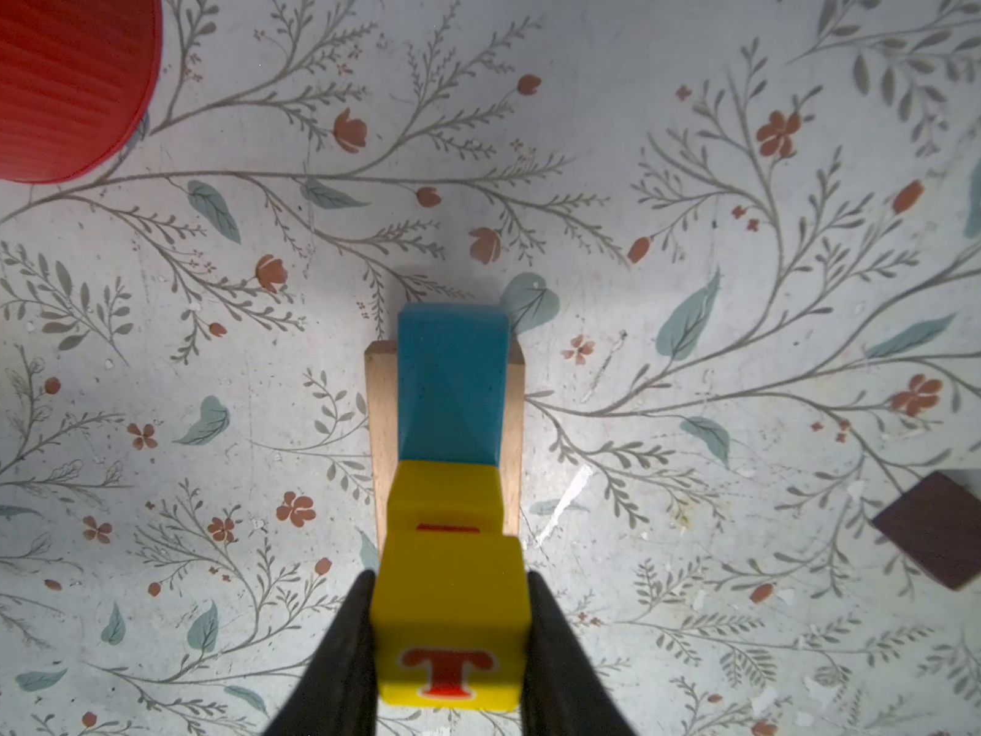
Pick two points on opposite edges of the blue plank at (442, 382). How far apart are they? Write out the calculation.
Physical size ≈ 2.9 cm
Edge pixels: (398, 380), (504, 386)
Size in pixels = √((504 − 398)² + (386 − 380)²) = 106 px
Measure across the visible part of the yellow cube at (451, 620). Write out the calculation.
Physical size ≈ 2.9 cm
Edge pixels: (370, 613), (530, 627)
Size in pixels = √((530 − 370)² + (627 − 613)²) = 161 px
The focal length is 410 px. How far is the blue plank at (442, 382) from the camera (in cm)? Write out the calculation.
Depth = focal length × physical size / size in pixels = 410 × 2.9 / 106 = 11.2 cm
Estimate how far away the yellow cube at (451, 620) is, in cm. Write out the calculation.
Depth = focal length × physical size / size in pixels = 410 × 2.9 / 161 = 7.4 cm
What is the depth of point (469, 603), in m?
0.076
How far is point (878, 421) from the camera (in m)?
0.156
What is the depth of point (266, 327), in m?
0.156
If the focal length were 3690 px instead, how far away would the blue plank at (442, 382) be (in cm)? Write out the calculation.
Depth = focal length × physical size / size in pixels = 3690 × 2.9 / 106 = 101.0 cm
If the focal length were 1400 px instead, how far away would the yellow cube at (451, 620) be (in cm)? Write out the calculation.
Depth = focal length × physical size / size in pixels = 1400 × 2.9 / 161 = 25.2 cm
